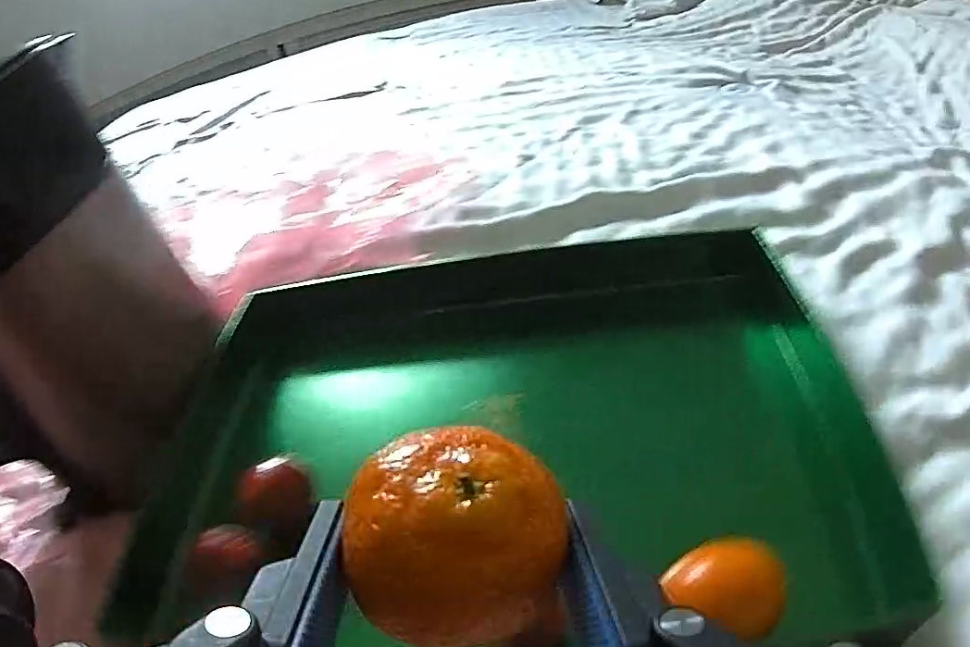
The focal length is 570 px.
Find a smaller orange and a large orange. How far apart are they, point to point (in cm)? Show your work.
Smaller orange: pixel (728, 582), depth ≈ 14.3 cm
Large orange: pixel (455, 531), depth ≈ 9.1 cm
Difference in the image plane ≈ 8.7 cm
Depth difference = 14.3 - 9.1 = 5.2 cm
Straight-line distance = √(difference in the image plane² + depth difference²) = √(8.7² + 5.2²) = 10.1 cm
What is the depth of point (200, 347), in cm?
28.7
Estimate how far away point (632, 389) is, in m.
0.25
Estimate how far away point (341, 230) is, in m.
0.38
